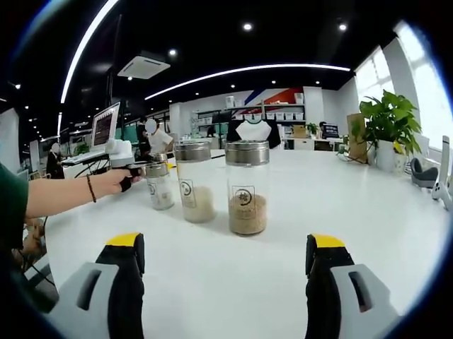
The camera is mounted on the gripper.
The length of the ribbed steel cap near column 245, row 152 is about 1.9 inches.
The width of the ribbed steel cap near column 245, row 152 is 1.0 inches.
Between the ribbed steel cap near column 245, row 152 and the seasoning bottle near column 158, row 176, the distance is 6.7 inches.
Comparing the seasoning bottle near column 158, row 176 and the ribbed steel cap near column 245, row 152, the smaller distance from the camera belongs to the ribbed steel cap.
